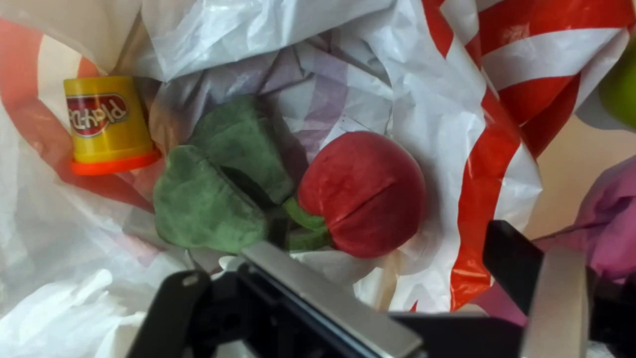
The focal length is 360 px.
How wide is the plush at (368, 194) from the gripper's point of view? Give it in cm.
roughly 6.6cm
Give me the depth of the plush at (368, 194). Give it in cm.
roughly 20.5cm
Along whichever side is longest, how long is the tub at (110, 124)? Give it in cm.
roughly 5.7cm
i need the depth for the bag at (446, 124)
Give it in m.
roughly 0.211m
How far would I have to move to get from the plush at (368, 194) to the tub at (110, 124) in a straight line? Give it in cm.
roughly 15.8cm
